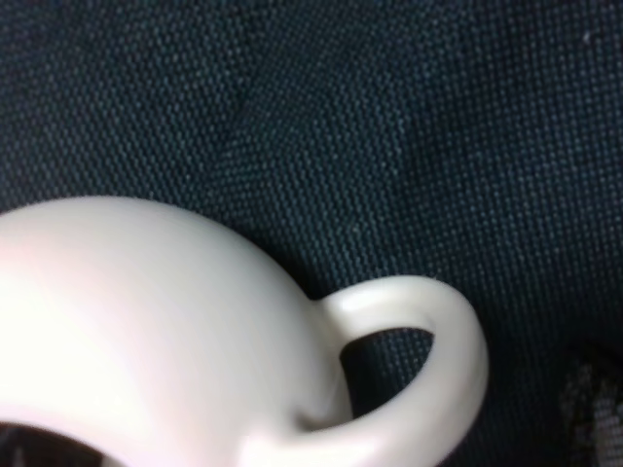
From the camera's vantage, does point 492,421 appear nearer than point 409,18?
No

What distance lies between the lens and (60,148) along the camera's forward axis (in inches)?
4.98

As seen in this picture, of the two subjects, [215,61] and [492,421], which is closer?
[215,61]

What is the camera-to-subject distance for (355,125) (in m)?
0.123

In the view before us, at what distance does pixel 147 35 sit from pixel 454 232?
0.076 meters

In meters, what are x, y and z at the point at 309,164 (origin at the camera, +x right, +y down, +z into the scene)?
(-0.001, -0.015, 0.126)

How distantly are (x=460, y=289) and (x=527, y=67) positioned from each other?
4.8 cm

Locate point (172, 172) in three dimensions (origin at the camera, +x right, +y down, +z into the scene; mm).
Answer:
(-30, -13, 128)

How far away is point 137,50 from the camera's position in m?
0.121

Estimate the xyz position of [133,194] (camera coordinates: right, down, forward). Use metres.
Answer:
(-0.039, -0.009, 0.130)

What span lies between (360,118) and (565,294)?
6.0 cm

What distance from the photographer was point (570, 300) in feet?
0.436

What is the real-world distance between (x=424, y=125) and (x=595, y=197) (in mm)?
40

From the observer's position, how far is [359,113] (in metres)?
0.123

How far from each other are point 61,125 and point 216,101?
3.3 centimetres

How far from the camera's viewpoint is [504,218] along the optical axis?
12.8 cm

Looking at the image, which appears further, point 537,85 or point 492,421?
point 492,421

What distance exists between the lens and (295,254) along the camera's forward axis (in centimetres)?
13.1

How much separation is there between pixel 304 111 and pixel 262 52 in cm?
1.4

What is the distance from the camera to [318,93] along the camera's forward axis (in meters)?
0.122

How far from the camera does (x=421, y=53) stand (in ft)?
0.391
